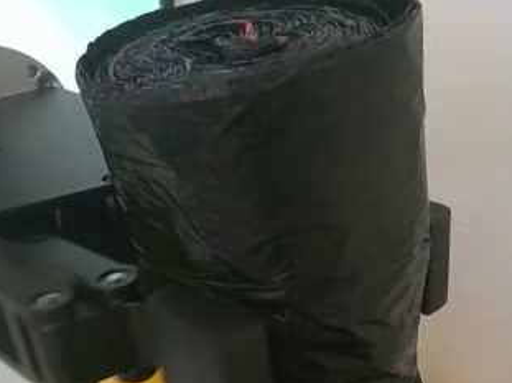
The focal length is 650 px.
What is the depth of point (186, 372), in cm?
10.3
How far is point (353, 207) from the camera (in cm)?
8.9
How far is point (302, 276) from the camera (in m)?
0.093
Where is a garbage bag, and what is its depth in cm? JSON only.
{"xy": [257, 110], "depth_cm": 7.7}
